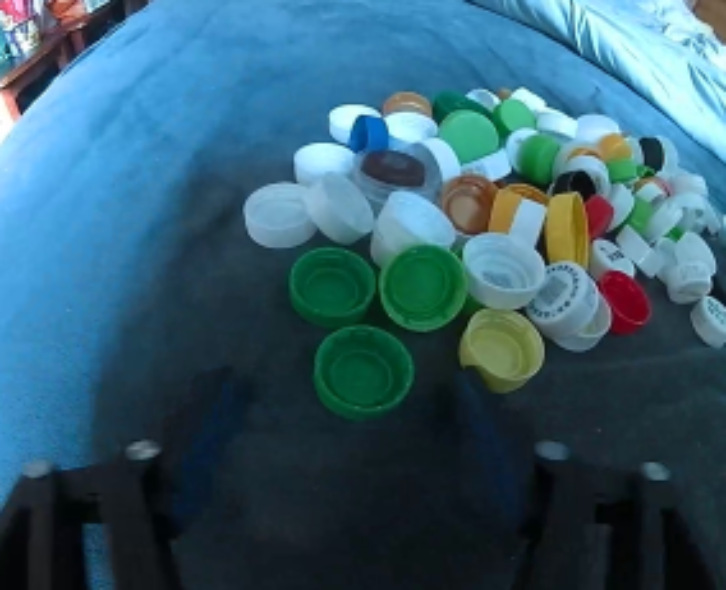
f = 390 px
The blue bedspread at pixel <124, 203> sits 16.2 cm from the camera.
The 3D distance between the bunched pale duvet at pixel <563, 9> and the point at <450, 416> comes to 76.4 cm.
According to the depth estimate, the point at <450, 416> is 12.0 cm from the camera.
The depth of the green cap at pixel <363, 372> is 11.8 cm.
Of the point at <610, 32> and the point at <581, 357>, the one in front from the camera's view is the point at <581, 357>.
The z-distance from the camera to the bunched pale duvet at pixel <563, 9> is 49.6 cm.
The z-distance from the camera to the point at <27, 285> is 12.4 cm.
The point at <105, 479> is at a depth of 5.9 cm.
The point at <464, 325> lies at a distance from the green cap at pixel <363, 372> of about 4.6 cm.
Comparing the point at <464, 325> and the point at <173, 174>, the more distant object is the point at <173, 174>.
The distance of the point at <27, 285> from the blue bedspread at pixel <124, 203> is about 6.5 cm.
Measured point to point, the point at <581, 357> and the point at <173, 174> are 21.3 cm apart.
